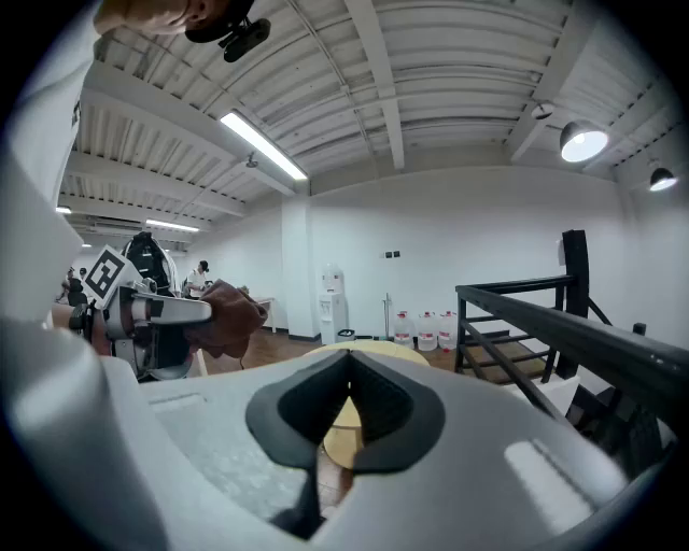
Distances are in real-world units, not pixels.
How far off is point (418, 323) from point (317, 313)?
55.40 inches

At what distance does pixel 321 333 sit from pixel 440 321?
5.048 feet

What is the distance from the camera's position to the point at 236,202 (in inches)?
104.74

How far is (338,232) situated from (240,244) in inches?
87.49

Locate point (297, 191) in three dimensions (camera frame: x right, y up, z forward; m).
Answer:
(-0.791, 1.221, 2.255)

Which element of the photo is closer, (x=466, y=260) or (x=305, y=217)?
(x=466, y=260)

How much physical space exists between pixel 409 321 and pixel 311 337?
1.391 metres

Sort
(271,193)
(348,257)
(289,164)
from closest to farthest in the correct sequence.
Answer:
(289,164)
(348,257)
(271,193)

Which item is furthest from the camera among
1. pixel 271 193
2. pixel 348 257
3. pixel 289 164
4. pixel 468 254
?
pixel 271 193

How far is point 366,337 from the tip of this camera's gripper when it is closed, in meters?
2.191

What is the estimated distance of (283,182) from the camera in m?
1.994

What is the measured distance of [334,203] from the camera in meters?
2.183

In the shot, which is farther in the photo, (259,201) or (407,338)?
(259,201)

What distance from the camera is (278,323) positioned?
8.767 ft

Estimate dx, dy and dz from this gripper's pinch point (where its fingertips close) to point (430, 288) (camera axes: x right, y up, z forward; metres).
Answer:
(0.961, -0.155, 1.708)

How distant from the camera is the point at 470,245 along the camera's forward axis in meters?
1.593

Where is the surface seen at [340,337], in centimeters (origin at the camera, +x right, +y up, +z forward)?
(-11.4, -82.8, 195.1)

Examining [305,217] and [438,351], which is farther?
[305,217]

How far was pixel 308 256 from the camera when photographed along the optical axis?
2250mm

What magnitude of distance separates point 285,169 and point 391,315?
2.073 meters

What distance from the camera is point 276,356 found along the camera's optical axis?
6.202 feet

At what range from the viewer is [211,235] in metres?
3.376

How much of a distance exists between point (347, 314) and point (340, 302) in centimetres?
21.0

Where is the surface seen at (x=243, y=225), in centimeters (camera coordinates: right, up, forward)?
(-215.9, 93.8, 290.6)

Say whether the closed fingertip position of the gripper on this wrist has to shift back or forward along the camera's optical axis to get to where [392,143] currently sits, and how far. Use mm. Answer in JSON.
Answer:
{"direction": "forward", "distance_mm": 1316}

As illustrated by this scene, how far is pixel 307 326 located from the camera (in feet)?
7.471

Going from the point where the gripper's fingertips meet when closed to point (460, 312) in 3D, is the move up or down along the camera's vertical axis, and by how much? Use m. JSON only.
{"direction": "down", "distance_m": 0.178}
